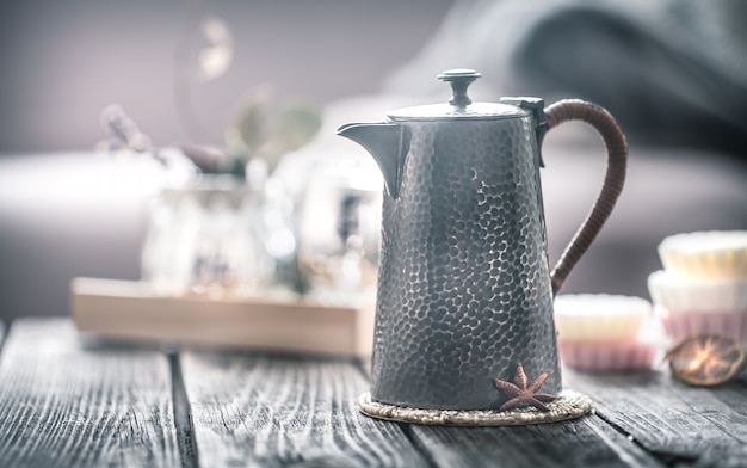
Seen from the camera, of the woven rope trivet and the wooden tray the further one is the wooden tray.
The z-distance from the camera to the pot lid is 1.053 m.
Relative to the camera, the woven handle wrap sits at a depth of 1.102 m.
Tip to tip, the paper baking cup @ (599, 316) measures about 0.066 m.
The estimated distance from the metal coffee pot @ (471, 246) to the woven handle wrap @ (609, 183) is 0.118 m.
